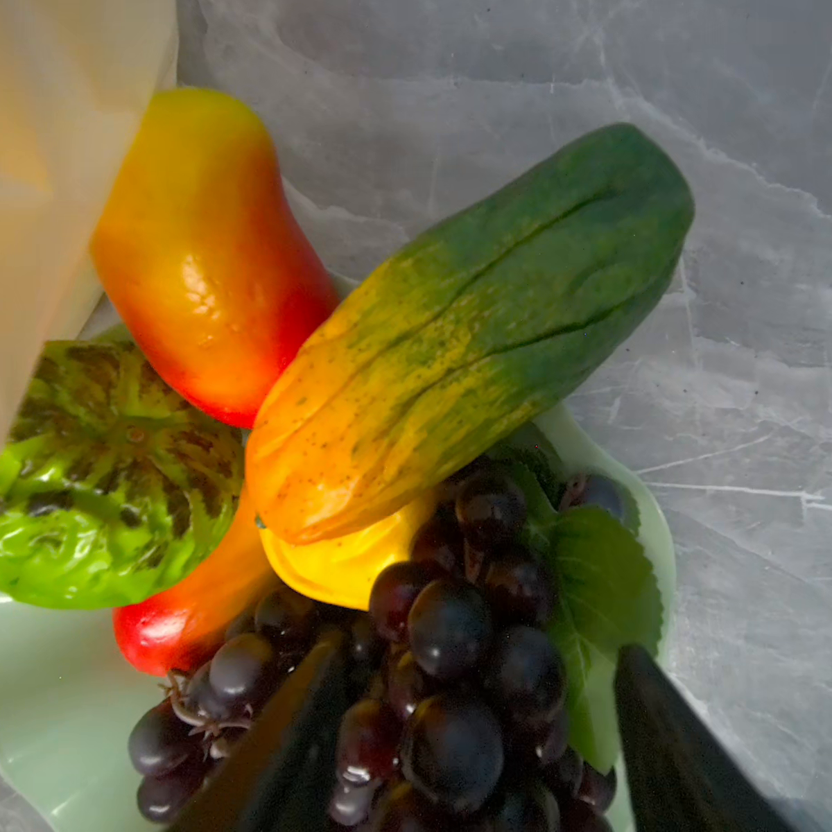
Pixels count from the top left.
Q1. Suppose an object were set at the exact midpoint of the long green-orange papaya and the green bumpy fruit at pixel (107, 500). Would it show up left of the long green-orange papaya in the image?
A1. Yes.

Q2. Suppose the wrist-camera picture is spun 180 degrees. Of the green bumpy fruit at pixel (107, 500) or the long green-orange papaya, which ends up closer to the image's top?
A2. The green bumpy fruit.

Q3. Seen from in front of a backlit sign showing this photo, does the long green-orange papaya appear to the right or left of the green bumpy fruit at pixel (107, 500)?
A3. Right.

